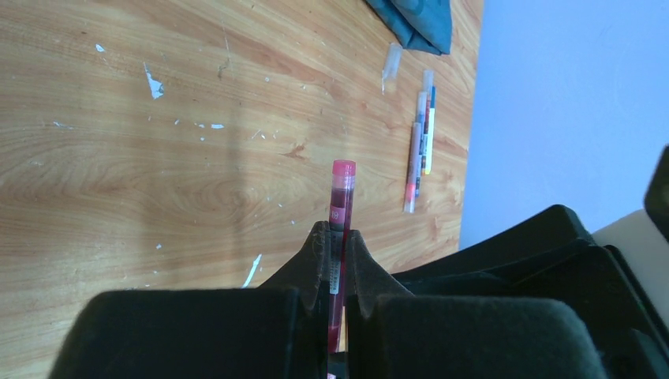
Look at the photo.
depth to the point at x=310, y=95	11.0 in.
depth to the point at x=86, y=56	6.0 in.
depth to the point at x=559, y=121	26.4 in.
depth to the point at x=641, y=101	23.7 in.
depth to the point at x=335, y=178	5.5 in.
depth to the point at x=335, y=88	12.0 in.
